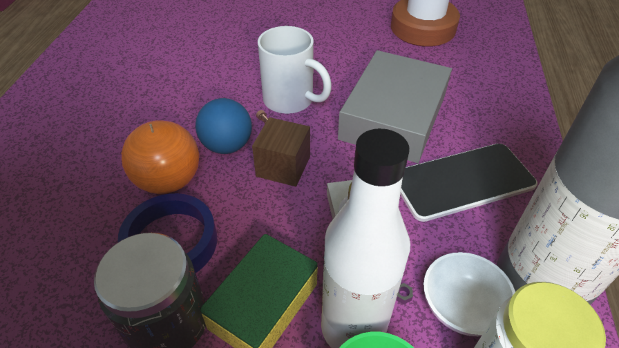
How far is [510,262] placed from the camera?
440 mm

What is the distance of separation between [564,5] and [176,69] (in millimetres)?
2476

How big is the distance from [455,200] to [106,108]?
46.7 centimetres

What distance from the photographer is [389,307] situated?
0.37 meters

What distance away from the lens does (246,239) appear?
0.50m

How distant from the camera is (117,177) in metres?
0.56

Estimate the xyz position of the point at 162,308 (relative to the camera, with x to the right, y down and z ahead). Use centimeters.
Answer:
(-11.1, 10.2, 35.9)

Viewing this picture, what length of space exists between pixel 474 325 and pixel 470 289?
1.46 inches

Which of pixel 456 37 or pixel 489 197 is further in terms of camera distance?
pixel 456 37

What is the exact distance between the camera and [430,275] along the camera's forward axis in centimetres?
45.1

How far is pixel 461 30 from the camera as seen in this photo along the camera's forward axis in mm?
778

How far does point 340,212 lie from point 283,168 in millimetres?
223

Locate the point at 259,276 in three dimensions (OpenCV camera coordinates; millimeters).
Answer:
(-45, 92, 429)

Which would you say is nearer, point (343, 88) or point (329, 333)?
point (329, 333)

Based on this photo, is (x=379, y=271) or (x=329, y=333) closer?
(x=379, y=271)

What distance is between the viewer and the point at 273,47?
633mm

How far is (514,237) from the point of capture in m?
0.43
